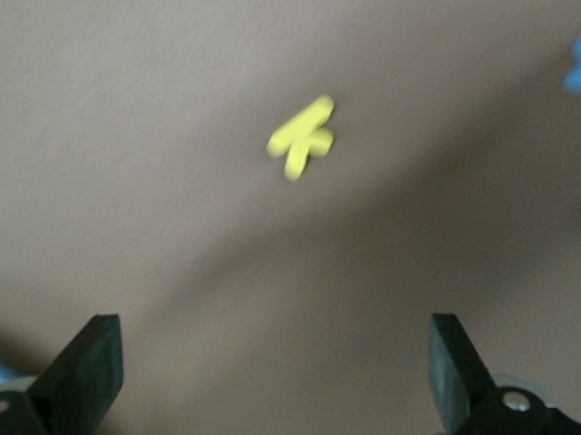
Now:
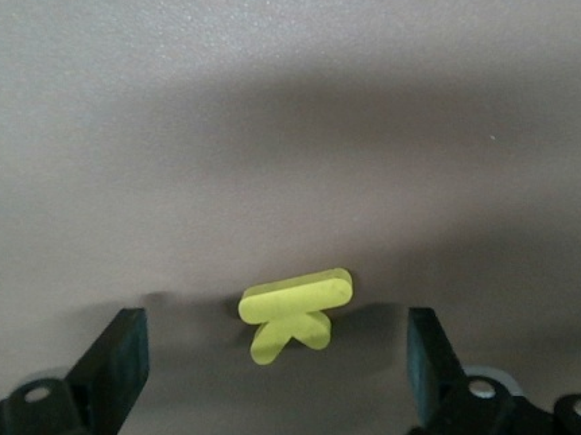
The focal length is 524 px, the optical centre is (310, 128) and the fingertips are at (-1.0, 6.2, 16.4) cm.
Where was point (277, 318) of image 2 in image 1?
[293, 145]
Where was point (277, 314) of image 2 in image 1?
[292, 142]
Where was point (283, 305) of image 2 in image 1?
[295, 134]
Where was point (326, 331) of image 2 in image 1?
[327, 139]
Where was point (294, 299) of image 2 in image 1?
[301, 128]
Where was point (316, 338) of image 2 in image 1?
[321, 150]
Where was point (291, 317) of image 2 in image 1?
[302, 140]
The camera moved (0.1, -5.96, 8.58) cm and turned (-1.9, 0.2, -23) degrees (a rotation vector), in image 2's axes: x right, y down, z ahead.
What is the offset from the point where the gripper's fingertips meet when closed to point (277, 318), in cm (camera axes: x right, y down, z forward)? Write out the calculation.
Match in image 1: (293, 145)
Lens distortion: small
Corrected for the turn = (293, 145) rotated by (1.9, -0.2, 23) degrees = (289, 120)
Shift in y = 120 - 318 = -198 px
Pixels from centre = 120 - 128 = -8 px
Depth = (focal length · move down - pixels from centre · move ahead) / shift = (524 · (-5.96) - (-8) · 8.58) / (-198) = (-3123.04 - (-68.64)) / (-198) = -3054.4 / (-198) = 15.4 cm
Right of the camera = (x - centre x) · depth / focal length = (277 - 310) · 15.4 / 524 = -1.0 cm
Down from the camera = (y - centre y) · depth / focal length = (318 - 128) · 15.4 / 524 = 5.6 cm
From the fingertips = (right, down, depth) - fingertips = (-1.0, 5.6, 15.4) - (-1.0, 6.2, 16.4) = (0.0, -0.6, -1.0) cm
Is that point where the fingertips would close? yes
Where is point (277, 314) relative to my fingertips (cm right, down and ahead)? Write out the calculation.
Match in image 1: (292, 142)
Lens distortion: small
Corrected for the turn = (292, 142) rotated by (1.9, -0.2, 23) degrees = (290, 117)
Shift in y = 117 - 314 = -197 px
Pixels from centre = 117 - 128 = -11 px
Depth = (focal length · move down - pixels from centre · move ahead) / shift = (524 · (-5.96) - (-11) · 8.58) / (-197) = (-3123.04 - (-94.38)) / (-197) = -3028.66 / (-197) = 15.4 cm
Right of the camera = (x - centre x) · depth / focal length = (277 - 310) · 15.4 / 524 = -1.0 cm
Down from the camera = (y - centre y) · depth / focal length = (314 - 128) · 15.4 / 524 = 5.5 cm
From the fingertips = (right, down, depth) - fingertips = (-1.0, 5.5, 15.4) - (-1.0, 6.2, 16.4) = (0.0, -0.7, -1.0) cm
Is that point where the fingertips would close? yes
